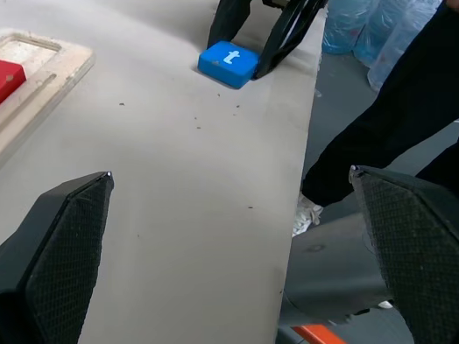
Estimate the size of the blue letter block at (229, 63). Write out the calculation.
True size ≈ 3.3 cm
Endpoints: (203, 52), (252, 73)
Size in the image = √((252 - 203)² + (73 - 52)²) = 53 px
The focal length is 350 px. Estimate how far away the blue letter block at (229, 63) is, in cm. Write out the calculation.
Depth = focal length · true size / size in the image = 350 · 3.3 / 53 = 21.8 cm
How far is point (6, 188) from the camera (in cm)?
13.5
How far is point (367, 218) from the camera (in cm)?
9.5
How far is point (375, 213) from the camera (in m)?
0.090
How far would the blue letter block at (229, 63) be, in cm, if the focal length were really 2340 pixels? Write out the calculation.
Depth = focal length · true size / size in the image = 2340 · 3.3 / 53 = 145.7 cm
